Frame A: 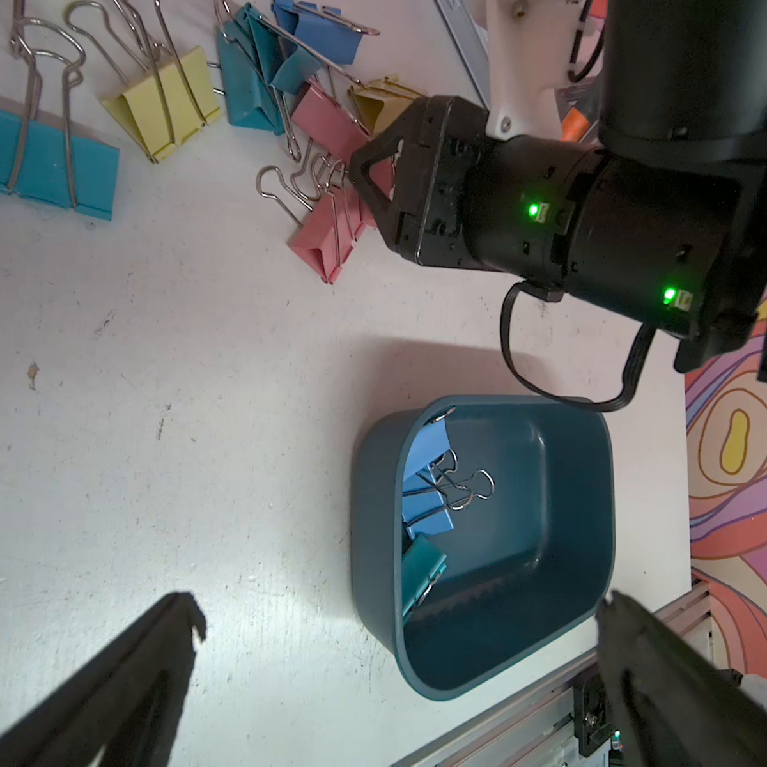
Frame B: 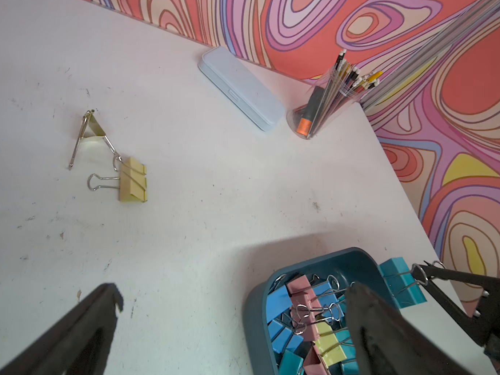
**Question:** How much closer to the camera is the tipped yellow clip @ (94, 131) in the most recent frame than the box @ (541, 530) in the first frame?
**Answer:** 80 millimeters

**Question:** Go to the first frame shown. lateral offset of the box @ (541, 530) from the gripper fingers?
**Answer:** 141 millimeters right

